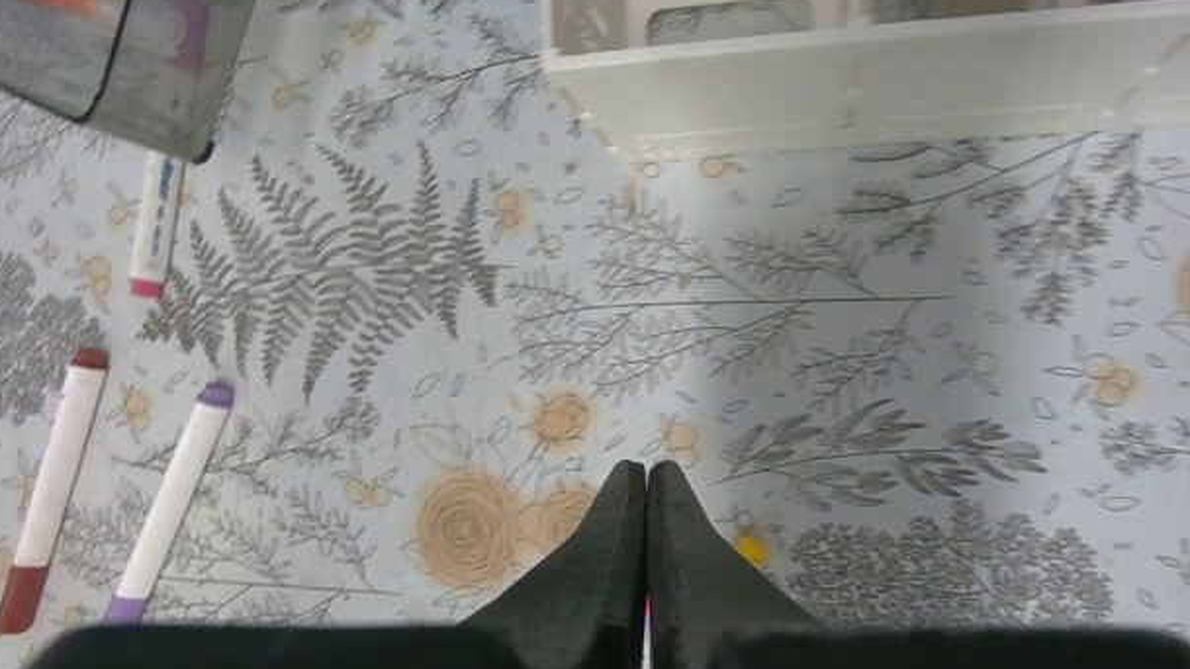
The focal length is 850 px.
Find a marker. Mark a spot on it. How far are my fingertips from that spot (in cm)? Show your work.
Where the fingertips would meet: at (647, 479), depth: about 14.9 cm
Marker: at (87, 370), depth: about 34.2 cm
Ahead = object depth - fingertip depth = 34.2 - 14.9 = 19.3 cm
Right of the fingertips: about -22.9 cm
Down from the fingertips: about -2.0 cm
Straight-line distance = sqrt(ahead^2 + right^2 + down^2) = sqrt(19.3^2 + (-22.9)^2 + (-2.0)^2) = 30.0 cm
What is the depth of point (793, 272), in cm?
29.8
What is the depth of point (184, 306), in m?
0.34
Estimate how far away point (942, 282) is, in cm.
28.9
